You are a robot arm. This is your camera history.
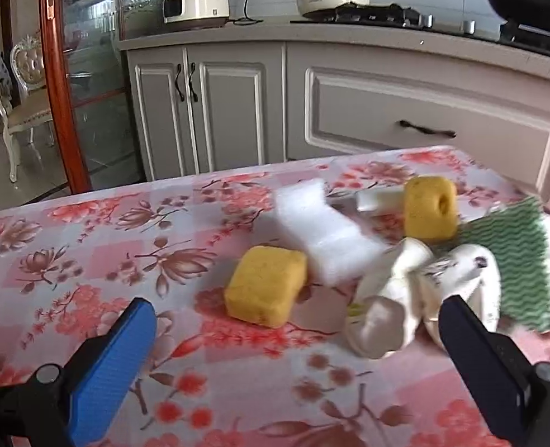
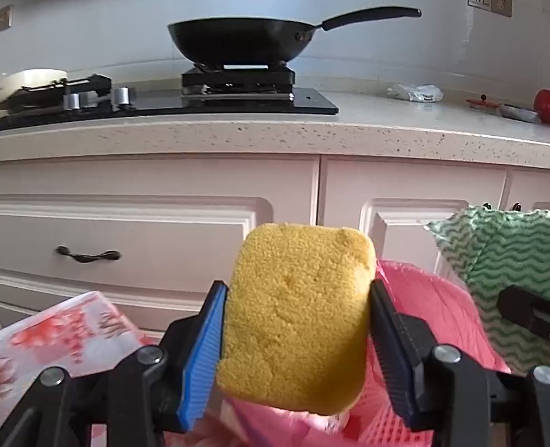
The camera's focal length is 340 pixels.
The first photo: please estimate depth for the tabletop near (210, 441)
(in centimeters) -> 17.6 centimetres.
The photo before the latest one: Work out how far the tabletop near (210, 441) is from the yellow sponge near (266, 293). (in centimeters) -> 11.1 centimetres.
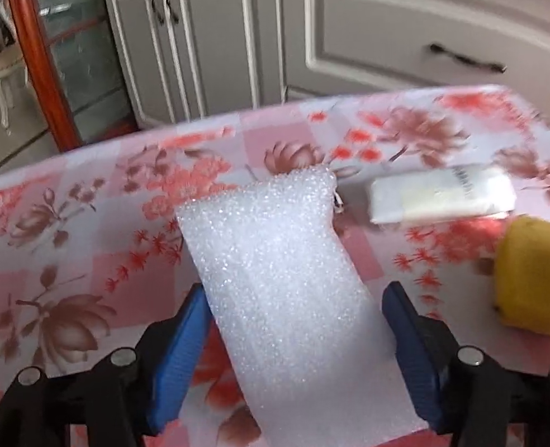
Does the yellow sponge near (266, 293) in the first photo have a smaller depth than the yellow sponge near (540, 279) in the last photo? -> Nope.
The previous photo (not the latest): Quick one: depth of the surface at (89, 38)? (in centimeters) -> 85.8 centimetres.
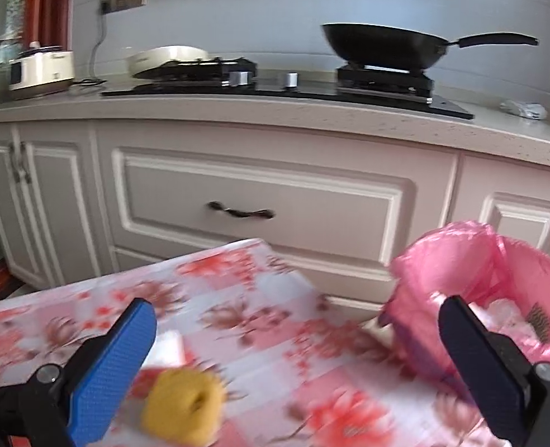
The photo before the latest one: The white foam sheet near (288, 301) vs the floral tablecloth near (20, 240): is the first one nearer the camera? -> Yep.
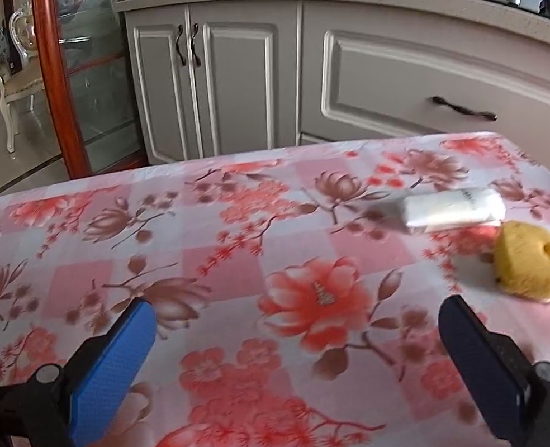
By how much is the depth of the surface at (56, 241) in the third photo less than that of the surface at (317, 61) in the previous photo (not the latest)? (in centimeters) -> 79.4 centimetres.
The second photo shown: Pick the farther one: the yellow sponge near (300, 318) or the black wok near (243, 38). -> The black wok.
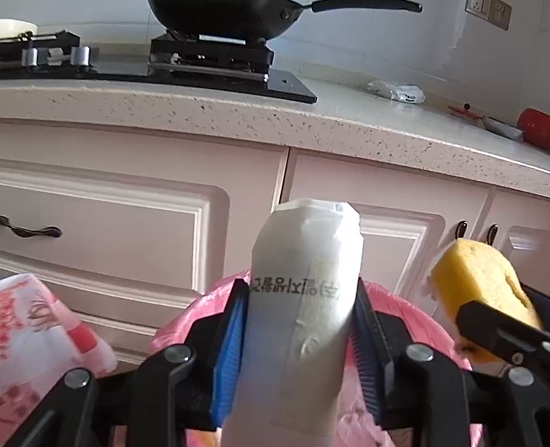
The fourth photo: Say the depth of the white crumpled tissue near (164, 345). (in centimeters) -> 29.2 centimetres.
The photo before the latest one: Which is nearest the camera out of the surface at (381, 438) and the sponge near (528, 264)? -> The surface at (381, 438).
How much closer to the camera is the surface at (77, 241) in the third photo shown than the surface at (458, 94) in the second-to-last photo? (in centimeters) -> 32.7 centimetres.
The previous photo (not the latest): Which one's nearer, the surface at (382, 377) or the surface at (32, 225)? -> The surface at (382, 377).
